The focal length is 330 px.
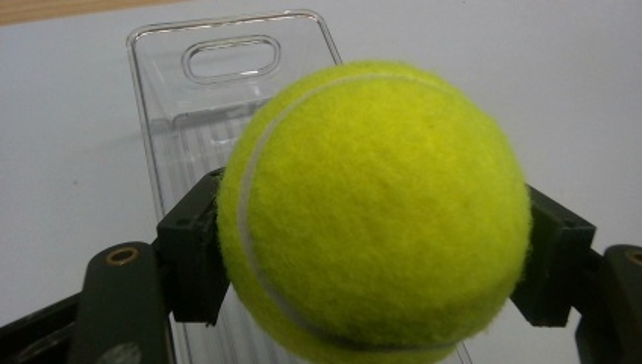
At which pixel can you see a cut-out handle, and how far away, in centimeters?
(230, 56), 24.9 centimeters

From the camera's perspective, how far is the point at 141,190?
0.212 metres

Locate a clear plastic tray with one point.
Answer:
[188, 114]

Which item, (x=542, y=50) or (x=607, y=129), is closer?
(x=607, y=129)

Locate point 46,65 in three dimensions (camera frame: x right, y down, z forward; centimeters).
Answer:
(-19.8, -8.3, 23.4)

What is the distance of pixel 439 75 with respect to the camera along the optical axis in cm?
28.3

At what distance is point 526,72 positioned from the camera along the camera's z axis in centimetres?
30.1

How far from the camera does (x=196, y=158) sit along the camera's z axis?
0.218 meters

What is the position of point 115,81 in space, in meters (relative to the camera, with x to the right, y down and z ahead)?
(-0.150, -0.074, 0.238)

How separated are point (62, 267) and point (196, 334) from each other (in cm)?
8.7

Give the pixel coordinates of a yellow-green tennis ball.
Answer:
(374, 207)

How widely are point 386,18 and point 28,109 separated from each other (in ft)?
0.944

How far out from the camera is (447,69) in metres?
0.287

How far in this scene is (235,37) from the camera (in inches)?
7.43

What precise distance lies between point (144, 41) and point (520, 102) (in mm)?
291

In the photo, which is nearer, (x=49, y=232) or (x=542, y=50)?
(x=49, y=232)

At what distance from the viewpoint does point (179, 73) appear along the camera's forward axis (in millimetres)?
205

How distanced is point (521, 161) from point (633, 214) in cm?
9.8

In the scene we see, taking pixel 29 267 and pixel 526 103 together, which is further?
pixel 526 103

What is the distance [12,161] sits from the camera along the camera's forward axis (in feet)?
0.679
